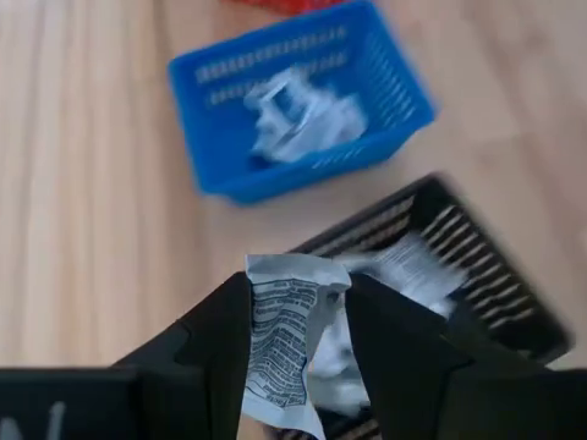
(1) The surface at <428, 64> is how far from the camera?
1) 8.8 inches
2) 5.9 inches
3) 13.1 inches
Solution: 3
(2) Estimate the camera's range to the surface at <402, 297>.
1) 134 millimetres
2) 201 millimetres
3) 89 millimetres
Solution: 3
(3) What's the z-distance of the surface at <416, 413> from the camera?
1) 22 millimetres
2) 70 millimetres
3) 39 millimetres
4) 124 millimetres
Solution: 2
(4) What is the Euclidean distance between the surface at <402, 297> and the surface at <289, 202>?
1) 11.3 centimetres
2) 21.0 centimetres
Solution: 2
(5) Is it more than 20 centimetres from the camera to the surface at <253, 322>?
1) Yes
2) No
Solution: 2
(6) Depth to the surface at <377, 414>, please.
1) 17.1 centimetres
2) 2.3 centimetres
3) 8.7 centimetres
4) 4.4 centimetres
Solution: 3
